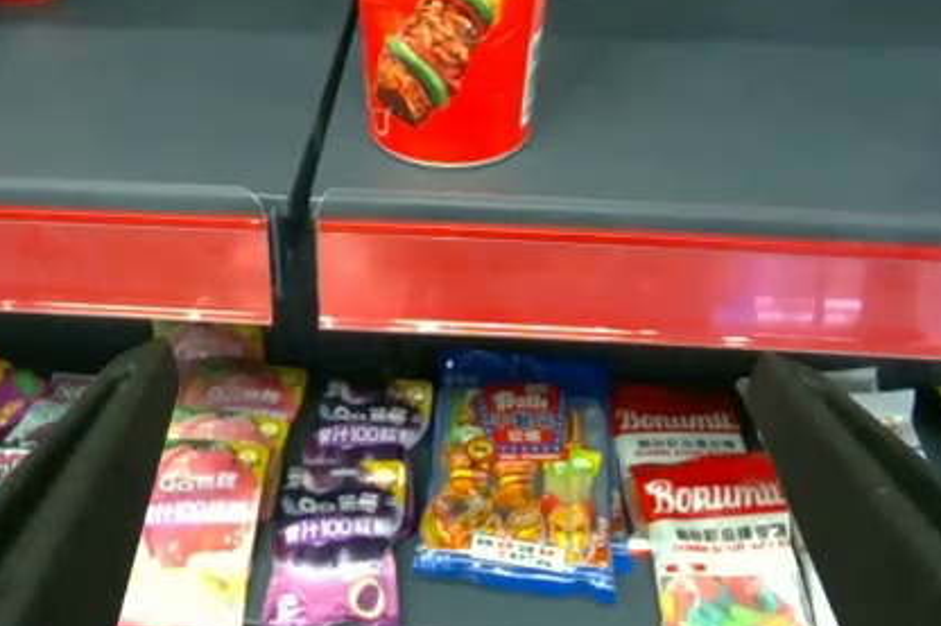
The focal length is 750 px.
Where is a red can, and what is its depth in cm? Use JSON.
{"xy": [453, 75], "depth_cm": 25.0}
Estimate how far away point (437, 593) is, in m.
0.593
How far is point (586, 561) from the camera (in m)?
0.586
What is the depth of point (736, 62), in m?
0.331
